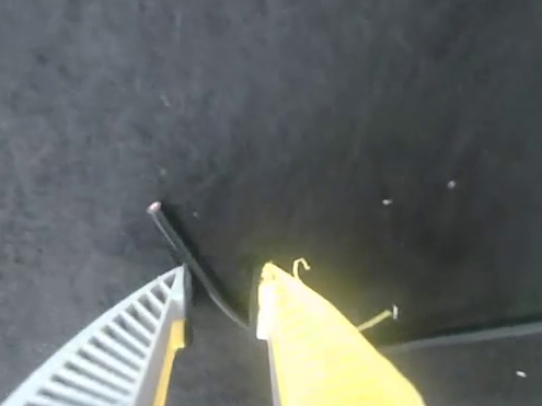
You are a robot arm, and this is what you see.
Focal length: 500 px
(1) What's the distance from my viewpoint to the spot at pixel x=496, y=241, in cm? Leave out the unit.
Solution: 12.2
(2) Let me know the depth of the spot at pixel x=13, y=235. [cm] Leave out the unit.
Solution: 10.9
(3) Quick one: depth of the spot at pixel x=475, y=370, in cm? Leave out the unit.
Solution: 13.3
